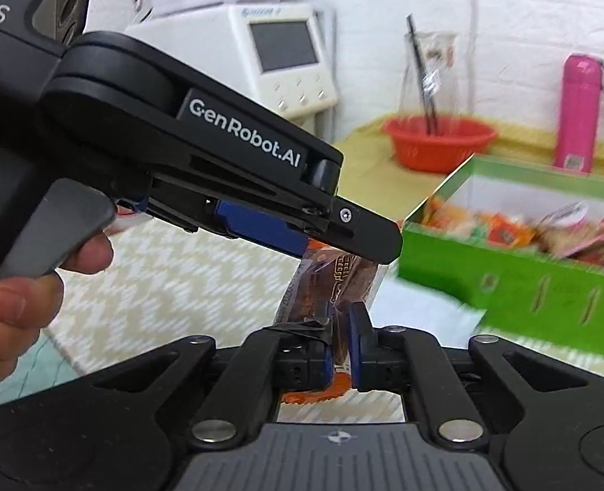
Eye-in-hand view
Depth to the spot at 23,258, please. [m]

0.113 m

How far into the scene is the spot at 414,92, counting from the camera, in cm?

59.9 cm

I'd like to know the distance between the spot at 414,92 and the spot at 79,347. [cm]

56.3 cm

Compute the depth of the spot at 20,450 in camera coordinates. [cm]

4.7 cm

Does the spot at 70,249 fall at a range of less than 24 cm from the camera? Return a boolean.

true

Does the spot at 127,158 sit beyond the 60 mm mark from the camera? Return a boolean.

true

